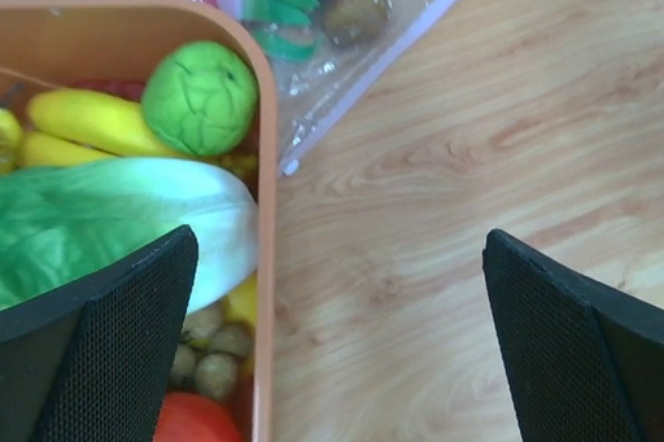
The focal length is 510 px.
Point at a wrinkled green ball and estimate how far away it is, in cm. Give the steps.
Pixel: (200, 95)
Edges: (176, 148), (226, 49)
Apparent size = √((226 − 176)² + (148 − 49)²) = 111 px
Physical size ≈ 6.7 cm
Distance from the camera = focal length × physical size / apparent size = 510 × 6.7 / 111 = 30.8 cm
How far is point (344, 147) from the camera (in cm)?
45.9
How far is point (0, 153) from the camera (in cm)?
34.1
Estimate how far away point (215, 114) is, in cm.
29.1
